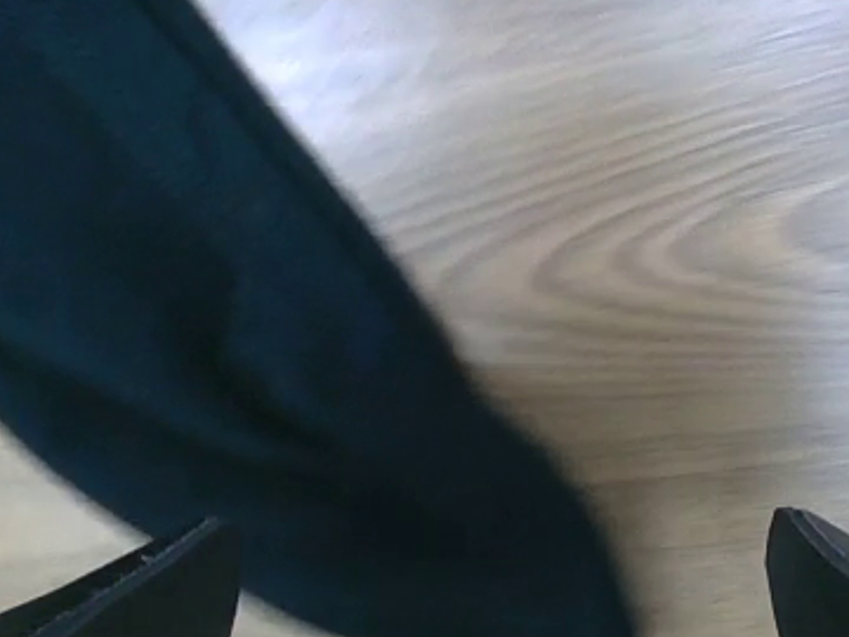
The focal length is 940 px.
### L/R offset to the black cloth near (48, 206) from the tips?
left by 3.5 inches

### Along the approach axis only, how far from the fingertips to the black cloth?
~2.5 inches

